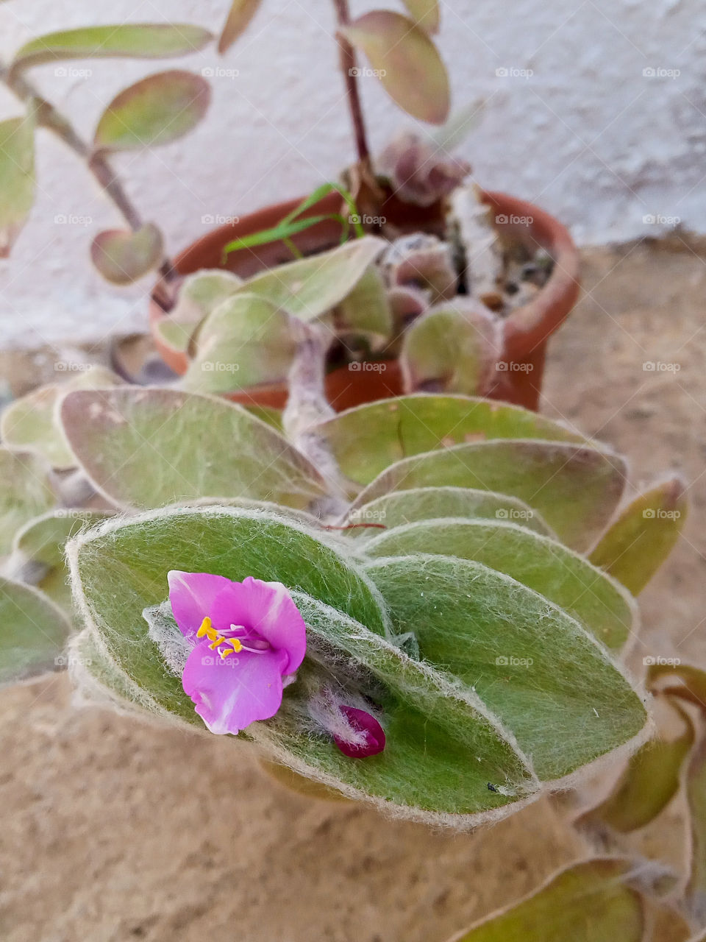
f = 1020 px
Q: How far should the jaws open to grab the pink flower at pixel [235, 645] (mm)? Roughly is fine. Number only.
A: 20
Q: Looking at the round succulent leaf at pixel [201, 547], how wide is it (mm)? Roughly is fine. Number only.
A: 29
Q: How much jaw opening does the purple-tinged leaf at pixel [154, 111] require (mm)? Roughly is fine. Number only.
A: 18
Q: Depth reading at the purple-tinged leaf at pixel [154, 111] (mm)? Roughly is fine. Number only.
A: 272
